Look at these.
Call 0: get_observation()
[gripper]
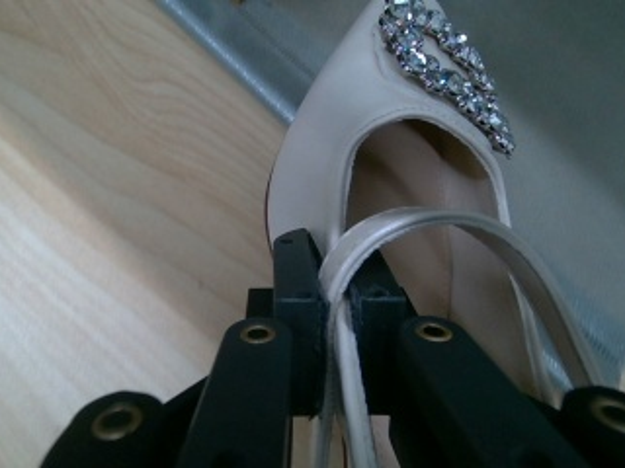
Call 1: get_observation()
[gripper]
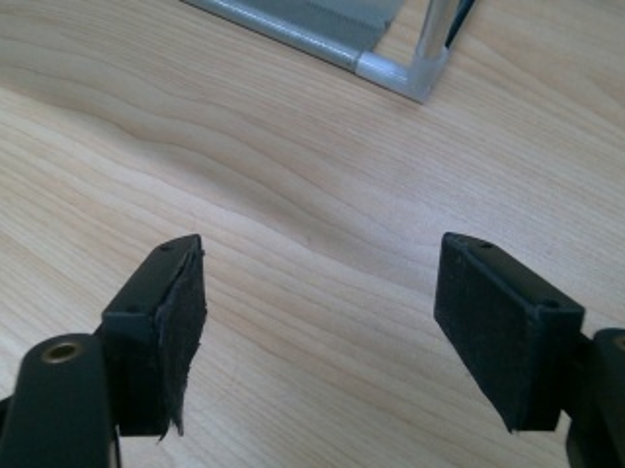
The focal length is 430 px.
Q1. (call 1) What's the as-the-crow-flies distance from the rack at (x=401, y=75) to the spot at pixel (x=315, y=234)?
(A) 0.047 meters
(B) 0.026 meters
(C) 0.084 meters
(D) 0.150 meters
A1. (C) 0.084 meters

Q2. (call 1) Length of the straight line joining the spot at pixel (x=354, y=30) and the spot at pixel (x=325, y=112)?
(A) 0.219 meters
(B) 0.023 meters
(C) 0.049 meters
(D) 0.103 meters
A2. (C) 0.049 meters

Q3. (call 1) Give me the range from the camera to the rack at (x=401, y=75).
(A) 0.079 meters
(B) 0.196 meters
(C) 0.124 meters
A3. (B) 0.196 meters

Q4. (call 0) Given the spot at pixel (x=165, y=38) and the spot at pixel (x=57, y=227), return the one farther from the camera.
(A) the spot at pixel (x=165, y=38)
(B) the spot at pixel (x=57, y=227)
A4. (A) the spot at pixel (x=165, y=38)

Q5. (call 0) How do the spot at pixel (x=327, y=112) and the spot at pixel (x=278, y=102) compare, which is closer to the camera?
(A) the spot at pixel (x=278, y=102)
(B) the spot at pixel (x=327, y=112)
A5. (B) the spot at pixel (x=327, y=112)

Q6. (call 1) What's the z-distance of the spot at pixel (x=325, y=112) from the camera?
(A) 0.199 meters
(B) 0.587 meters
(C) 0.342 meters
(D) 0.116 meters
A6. (A) 0.199 meters

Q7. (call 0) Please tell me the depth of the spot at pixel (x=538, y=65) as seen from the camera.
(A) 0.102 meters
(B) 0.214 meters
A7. (B) 0.214 meters

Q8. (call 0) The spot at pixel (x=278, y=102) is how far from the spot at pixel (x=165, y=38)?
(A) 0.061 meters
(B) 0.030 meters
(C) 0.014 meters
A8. (A) 0.061 meters

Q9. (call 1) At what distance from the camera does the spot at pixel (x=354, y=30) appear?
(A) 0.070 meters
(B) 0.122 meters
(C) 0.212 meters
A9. (C) 0.212 meters

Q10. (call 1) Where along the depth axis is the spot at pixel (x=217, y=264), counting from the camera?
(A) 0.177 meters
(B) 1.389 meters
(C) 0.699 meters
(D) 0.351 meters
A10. (A) 0.177 meters

